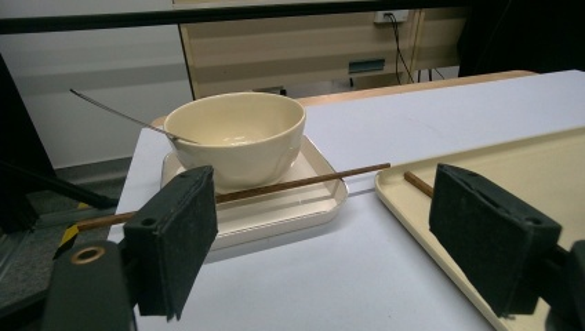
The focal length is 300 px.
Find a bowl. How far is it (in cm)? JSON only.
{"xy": [244, 126], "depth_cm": 31.5}
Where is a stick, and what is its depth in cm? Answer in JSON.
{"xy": [106, 221], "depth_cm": 21.2}
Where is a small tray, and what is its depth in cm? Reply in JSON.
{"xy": [258, 217], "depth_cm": 24.5}
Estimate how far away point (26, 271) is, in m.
0.976
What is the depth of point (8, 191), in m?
1.062
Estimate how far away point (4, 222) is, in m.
1.099
